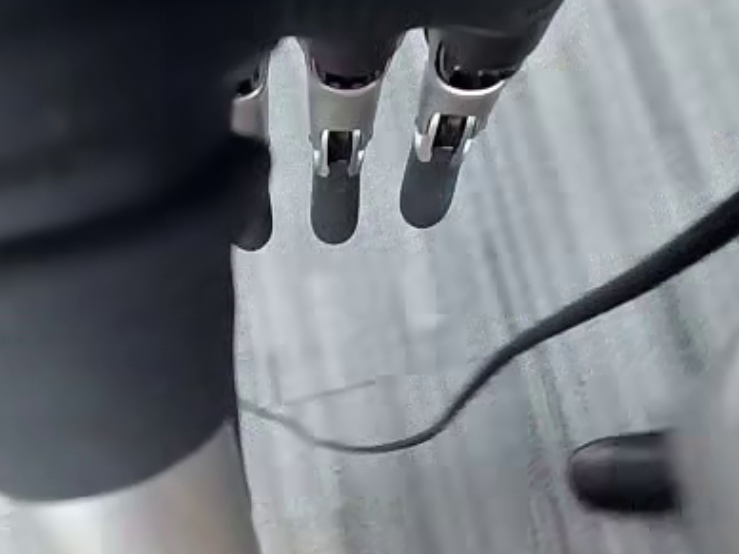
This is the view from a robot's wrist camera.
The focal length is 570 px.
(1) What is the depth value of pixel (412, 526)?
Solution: 593 mm.
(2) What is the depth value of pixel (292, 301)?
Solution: 696 mm.
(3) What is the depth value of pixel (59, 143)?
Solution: 40 mm.
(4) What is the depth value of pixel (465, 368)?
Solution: 624 mm.
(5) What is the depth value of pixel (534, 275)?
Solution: 630 mm.
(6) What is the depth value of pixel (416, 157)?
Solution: 170 mm.
